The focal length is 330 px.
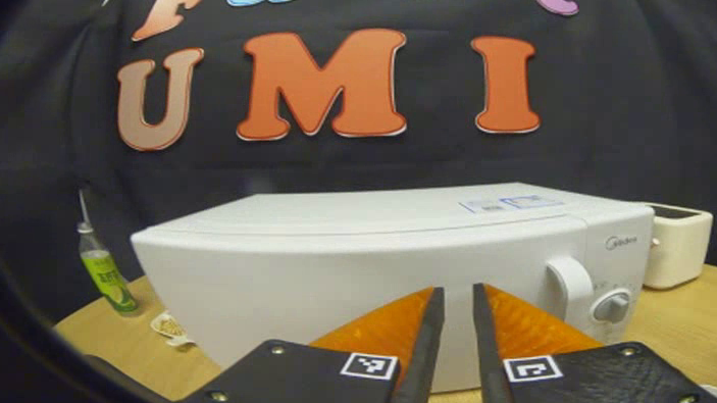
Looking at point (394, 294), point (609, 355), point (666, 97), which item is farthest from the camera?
point (666, 97)

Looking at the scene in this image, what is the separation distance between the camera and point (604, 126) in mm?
616

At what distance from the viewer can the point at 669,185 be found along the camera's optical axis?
597 mm

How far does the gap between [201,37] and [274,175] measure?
0.469 m

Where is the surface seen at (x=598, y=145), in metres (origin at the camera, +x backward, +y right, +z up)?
(-0.625, 0.578, 0.144)

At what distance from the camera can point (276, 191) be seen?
71.7 cm

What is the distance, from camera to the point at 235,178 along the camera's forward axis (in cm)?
72.6

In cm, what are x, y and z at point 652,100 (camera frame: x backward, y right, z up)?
(-57.9, 79.0, 29.8)

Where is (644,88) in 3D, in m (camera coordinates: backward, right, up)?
(-0.581, 0.764, 0.338)

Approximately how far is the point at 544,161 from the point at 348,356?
714 millimetres

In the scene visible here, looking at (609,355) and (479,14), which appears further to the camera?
(479,14)

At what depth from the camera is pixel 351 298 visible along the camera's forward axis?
20.6cm

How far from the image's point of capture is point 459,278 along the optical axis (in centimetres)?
19.7

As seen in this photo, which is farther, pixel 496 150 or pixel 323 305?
pixel 496 150

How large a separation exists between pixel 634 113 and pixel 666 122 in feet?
0.414

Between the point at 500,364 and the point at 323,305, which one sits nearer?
the point at 500,364

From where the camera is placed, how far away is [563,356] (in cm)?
6.9

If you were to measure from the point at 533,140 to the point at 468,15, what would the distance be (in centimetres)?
37.4

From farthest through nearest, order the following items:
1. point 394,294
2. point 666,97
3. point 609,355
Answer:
point 666,97 > point 394,294 > point 609,355

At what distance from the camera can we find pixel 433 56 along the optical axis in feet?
2.074

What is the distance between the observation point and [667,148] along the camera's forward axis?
0.586 metres

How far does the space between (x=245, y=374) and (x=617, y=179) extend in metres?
0.882

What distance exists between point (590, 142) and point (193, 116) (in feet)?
3.230
